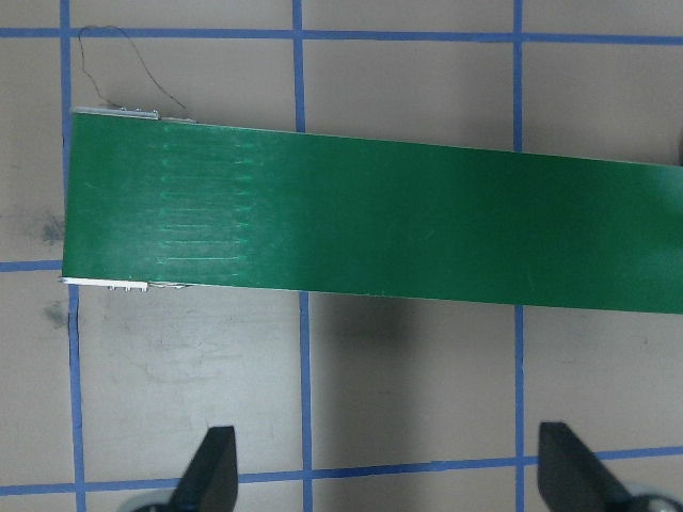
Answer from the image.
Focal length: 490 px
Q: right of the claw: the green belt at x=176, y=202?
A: no
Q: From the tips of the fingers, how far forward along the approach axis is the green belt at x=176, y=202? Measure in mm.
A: The green belt at x=176, y=202 is 306 millimetres ahead.
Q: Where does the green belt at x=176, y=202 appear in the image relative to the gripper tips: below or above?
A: In the image, the green belt at x=176, y=202 is above the gripper tips.
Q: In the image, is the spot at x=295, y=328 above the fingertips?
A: Yes.
